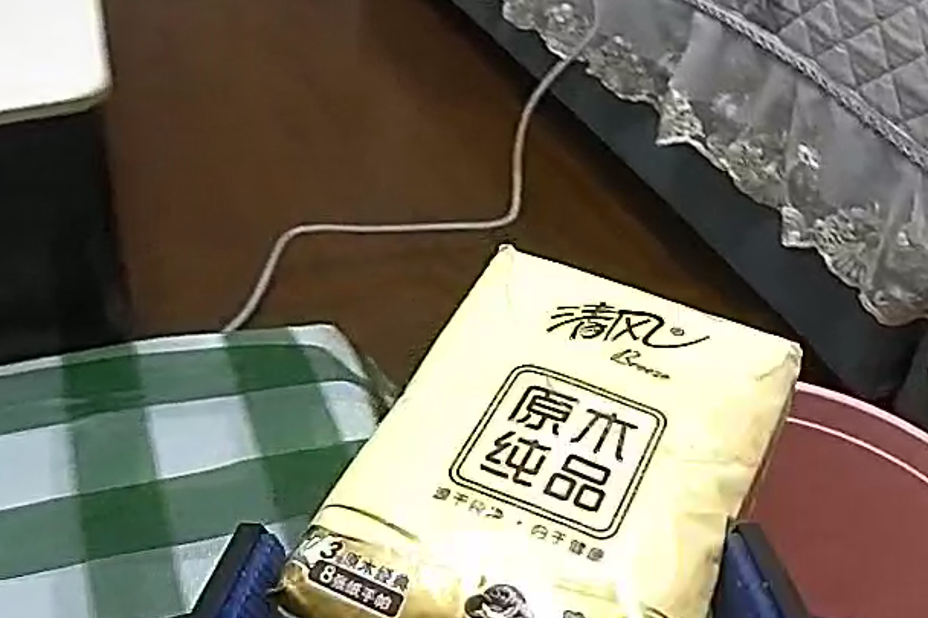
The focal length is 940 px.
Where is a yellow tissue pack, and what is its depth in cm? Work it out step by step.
Location: (507, 566)
Edge pixels: (358, 454), (713, 580)
Span in the image = sqrt((713 - 358)^2 + (580 - 454)^2) = 377 px
True span: about 4.7 cm
Distance from the camera = focal length * true span / span in the image = 940 * 4.7 / 377 = 11.7 cm
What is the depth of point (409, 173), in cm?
104.7
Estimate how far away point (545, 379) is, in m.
0.13
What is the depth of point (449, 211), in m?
0.99
